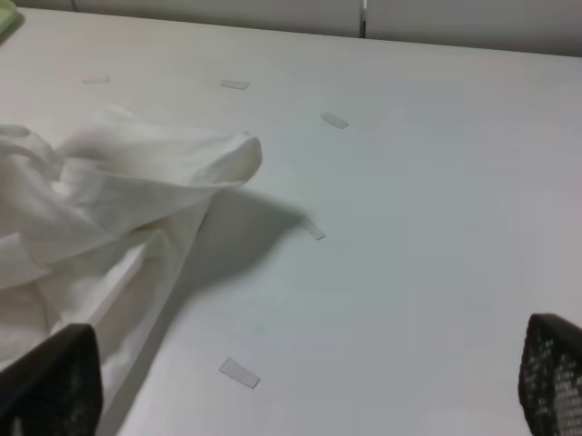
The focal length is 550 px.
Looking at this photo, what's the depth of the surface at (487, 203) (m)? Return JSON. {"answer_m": 0.488}
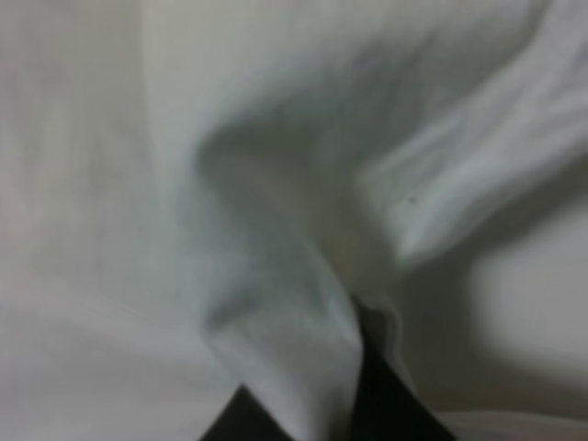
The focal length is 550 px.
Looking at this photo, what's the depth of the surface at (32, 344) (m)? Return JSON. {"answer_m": 0.141}
